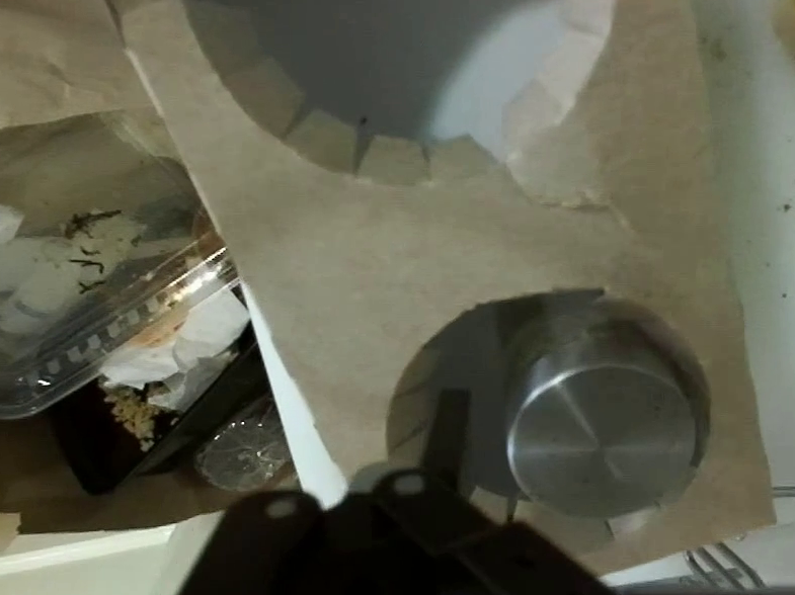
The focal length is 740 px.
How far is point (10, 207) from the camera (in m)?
0.397
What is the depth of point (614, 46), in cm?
14.6
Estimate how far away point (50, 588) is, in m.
0.772
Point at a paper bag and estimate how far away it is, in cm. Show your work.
Location: (395, 240)
Opposite edges: (254, 292), (721, 217)
Apparent size = sqrt((721 - 254)^2 + (292 - 217)^2) = 473 px
Real size: about 10.4 cm
Distance = focal length * real size / apparent size = 740 * 10.4 / 473 = 16.3 cm
